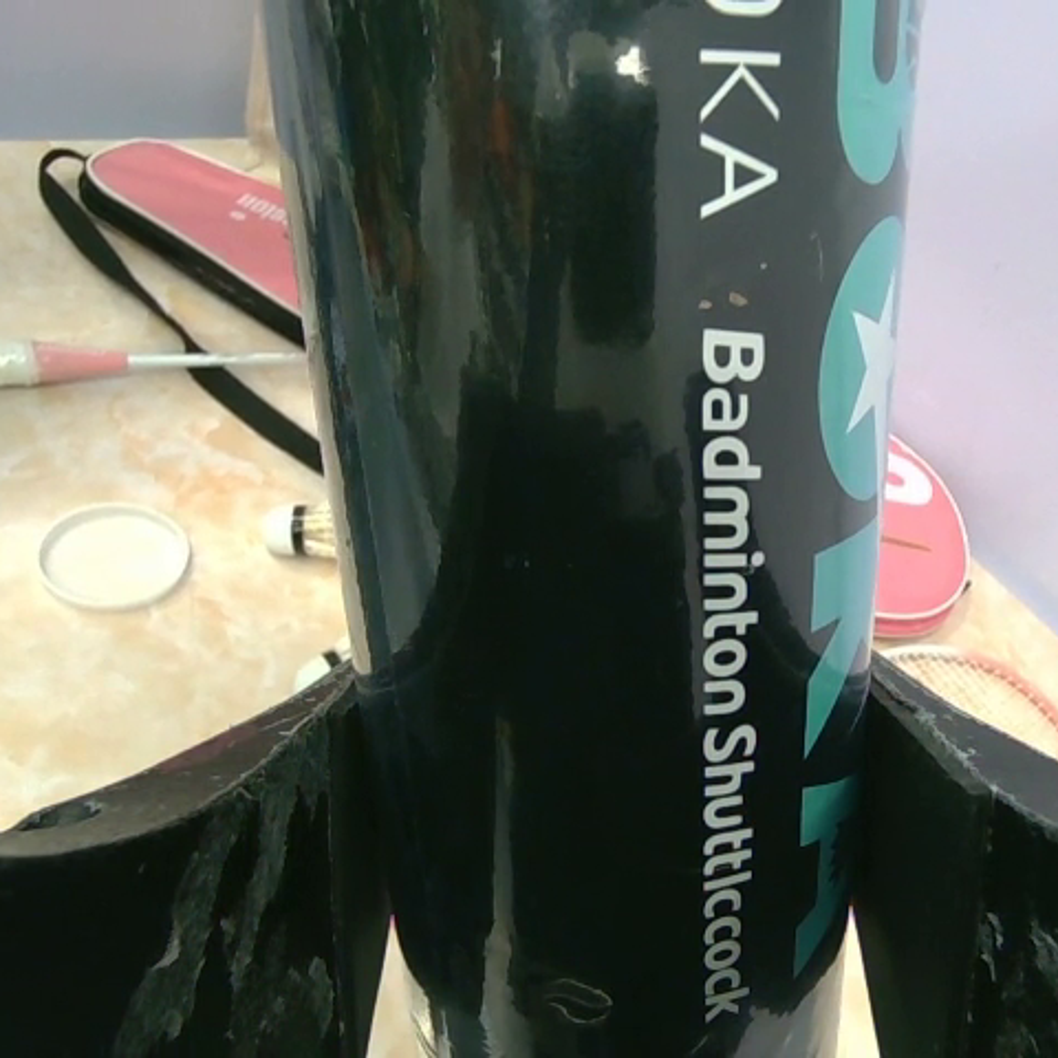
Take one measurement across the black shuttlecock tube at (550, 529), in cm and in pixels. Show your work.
True size ≈ 5.9 cm
Opposite edges: (338, 529), (880, 529)
Size in the image = 880 - 338 = 542 px
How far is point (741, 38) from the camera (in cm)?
6.8
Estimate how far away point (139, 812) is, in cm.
7.4
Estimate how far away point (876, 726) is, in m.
0.110
